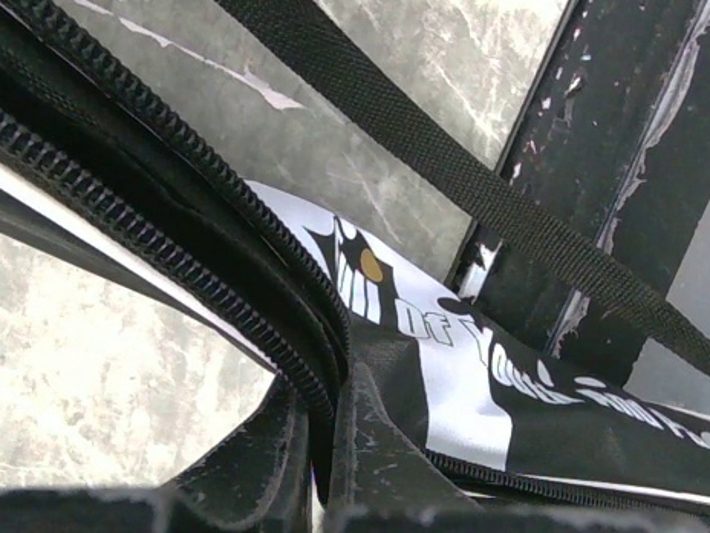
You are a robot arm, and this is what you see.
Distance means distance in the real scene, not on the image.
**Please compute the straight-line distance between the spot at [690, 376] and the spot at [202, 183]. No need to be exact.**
roughly 37 cm

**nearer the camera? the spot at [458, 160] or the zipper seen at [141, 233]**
the zipper seen at [141, 233]

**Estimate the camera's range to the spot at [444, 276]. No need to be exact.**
roughly 35 cm

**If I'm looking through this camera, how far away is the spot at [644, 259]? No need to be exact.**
roughly 37 cm

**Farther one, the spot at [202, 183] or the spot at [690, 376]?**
the spot at [690, 376]

